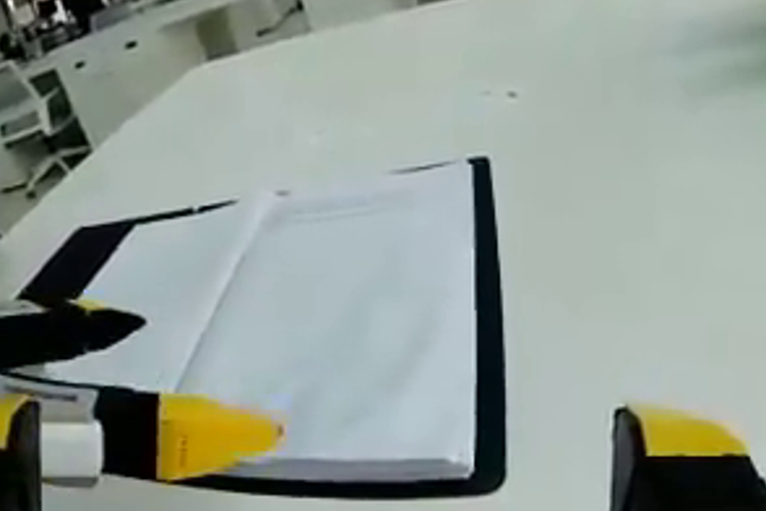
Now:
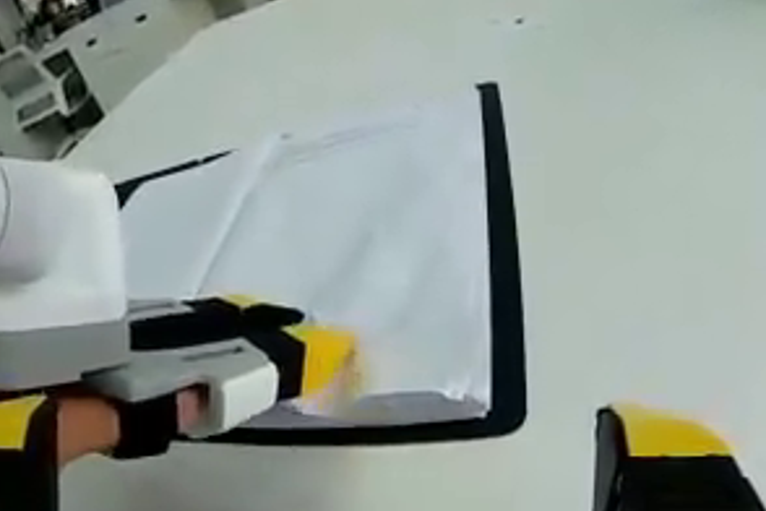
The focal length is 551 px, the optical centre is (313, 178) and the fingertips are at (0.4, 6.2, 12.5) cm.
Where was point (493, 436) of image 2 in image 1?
[476, 495]
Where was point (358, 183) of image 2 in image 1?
[353, 249]
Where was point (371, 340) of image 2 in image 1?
[363, 402]
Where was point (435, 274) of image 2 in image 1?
[425, 343]
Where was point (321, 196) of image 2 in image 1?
[319, 258]
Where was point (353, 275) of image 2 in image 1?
[347, 338]
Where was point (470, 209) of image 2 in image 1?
[459, 282]
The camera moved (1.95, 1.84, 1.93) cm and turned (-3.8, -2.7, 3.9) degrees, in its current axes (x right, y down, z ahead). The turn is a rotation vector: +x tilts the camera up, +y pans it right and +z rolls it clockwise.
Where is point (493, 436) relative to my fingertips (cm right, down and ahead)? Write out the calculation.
Match in image 1: (476, 495)
Lens distortion: too large to triangulate
Depth ~ 19.7 cm
Right of the camera ~ 7.3 cm
Down from the camera ~ 10.4 cm
From the fingertips = (right, down, depth) - fingertips = (7.3, 10.4, 19.7) - (0.4, 6.2, 12.5) = (6.9, 4.2, 7.2) cm
Between the fingers? no
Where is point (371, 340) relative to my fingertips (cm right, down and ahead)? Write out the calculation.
Match in image 1: (363, 402)
Lens distortion: too large to triangulate
Depth ~ 25.4 cm
Right of the camera ~ 2.7 cm
Down from the camera ~ 7.7 cm
From the fingertips = (right, down, depth) - fingertips = (2.7, 7.7, 25.4) - (0.4, 6.2, 12.5) = (2.3, 1.5, 12.9) cm
Between the fingers? no
